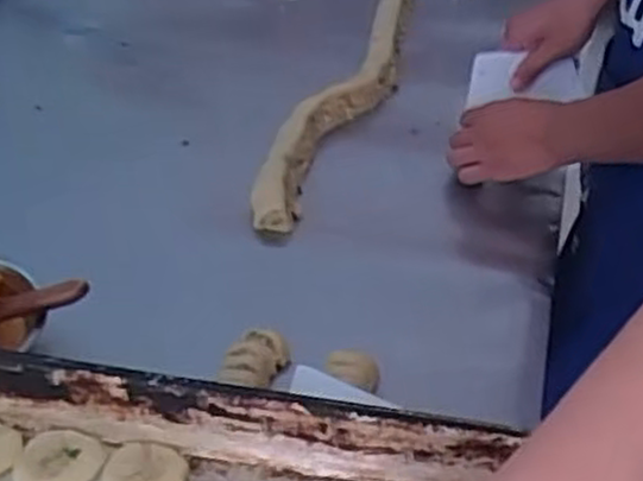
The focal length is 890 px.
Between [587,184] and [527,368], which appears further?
[587,184]

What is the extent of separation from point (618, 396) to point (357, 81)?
0.768 metres

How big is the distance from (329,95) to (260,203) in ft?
0.685

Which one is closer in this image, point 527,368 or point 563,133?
point 527,368

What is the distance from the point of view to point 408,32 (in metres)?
1.202

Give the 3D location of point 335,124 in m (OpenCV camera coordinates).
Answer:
(0.018, -0.140, 1.062)

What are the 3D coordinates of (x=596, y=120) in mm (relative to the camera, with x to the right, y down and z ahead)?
(250, -110, 795)

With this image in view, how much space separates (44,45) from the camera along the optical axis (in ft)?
3.782

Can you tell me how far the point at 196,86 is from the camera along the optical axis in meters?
1.130

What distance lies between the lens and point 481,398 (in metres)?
0.757

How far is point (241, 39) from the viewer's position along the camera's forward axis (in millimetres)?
1228

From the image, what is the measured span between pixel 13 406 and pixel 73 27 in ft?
2.502

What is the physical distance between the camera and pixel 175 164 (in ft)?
3.432

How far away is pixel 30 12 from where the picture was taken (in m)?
1.195

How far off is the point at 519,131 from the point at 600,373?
53.4 cm

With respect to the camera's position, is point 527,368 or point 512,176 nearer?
point 527,368

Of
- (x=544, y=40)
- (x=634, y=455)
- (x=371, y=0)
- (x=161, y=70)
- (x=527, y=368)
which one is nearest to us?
(x=634, y=455)

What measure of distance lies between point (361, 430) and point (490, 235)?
0.426 metres

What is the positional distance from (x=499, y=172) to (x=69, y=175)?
0.476 meters

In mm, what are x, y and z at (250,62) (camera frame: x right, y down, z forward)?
(-94, -237, 1184)

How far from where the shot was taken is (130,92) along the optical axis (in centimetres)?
110.6

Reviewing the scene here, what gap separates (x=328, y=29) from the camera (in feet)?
4.194

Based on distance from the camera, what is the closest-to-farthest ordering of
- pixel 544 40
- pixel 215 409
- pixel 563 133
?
pixel 215 409
pixel 563 133
pixel 544 40
